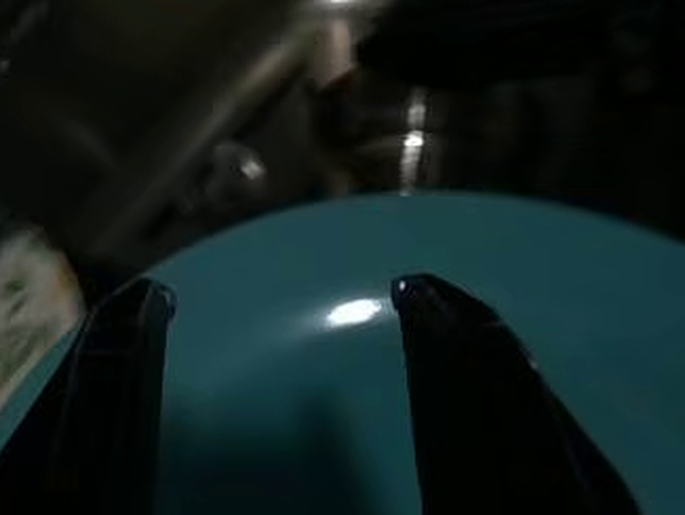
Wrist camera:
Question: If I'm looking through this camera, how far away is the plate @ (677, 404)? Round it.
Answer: 22 cm

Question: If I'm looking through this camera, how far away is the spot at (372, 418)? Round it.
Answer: 22 cm

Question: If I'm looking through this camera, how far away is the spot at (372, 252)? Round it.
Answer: 25 cm

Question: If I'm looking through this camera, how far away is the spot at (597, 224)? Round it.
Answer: 24 cm

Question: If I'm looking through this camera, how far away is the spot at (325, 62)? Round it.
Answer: 67 cm

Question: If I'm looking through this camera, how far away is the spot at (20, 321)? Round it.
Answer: 24 cm

